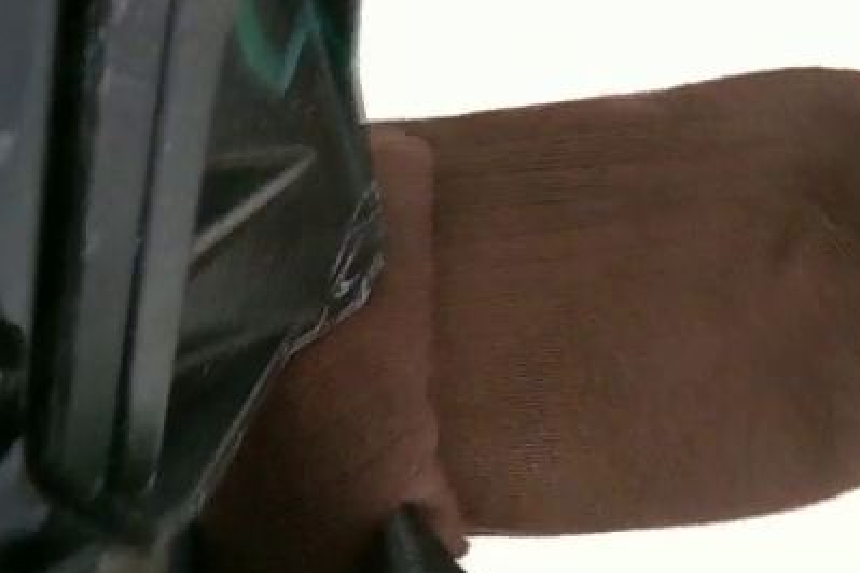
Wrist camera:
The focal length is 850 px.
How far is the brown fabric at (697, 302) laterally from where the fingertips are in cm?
7.3 centimetres to the right.

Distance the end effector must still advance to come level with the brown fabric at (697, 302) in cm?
3.0 centimetres.

